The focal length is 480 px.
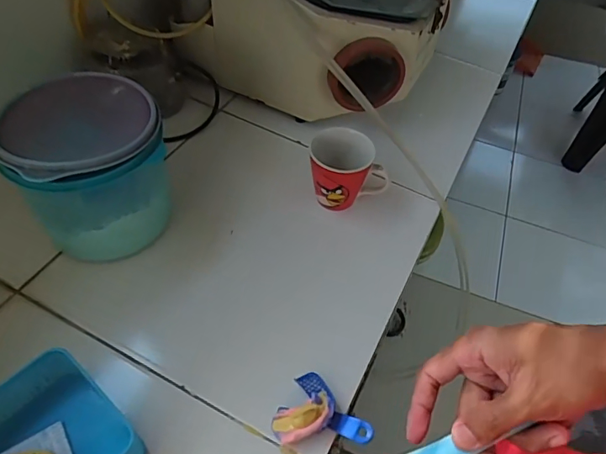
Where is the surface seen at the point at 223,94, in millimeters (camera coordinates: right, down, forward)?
(-135, -227, 811)

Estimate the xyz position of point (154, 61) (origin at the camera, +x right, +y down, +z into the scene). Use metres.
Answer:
(-0.226, -0.253, 0.729)

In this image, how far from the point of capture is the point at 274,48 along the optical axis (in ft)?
2.314

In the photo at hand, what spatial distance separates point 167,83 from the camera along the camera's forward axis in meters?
0.755

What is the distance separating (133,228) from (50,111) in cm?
15.6

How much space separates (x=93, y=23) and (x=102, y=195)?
1.138ft

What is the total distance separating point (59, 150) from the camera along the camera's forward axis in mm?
488

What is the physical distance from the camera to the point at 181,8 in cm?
75.5

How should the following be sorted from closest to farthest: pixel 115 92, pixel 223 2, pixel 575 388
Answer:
pixel 575 388
pixel 115 92
pixel 223 2

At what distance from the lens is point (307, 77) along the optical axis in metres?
0.717

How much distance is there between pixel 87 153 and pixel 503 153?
1.880 metres

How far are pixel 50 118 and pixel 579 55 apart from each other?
269.9cm

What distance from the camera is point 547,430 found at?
11.40 inches

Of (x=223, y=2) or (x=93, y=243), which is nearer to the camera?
(x=93, y=243)

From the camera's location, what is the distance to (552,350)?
290mm

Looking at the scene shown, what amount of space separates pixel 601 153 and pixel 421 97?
158.5cm

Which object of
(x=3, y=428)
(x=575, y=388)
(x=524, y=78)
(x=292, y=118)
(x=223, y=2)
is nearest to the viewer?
(x=575, y=388)

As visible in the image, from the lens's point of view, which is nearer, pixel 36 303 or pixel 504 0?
pixel 36 303

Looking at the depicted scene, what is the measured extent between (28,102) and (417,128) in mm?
590

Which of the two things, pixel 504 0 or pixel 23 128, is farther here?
pixel 504 0

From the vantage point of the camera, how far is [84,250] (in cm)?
58.2

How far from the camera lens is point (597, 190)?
76.66 inches

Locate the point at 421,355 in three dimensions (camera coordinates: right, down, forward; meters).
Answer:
(0.362, 0.387, 1.456)
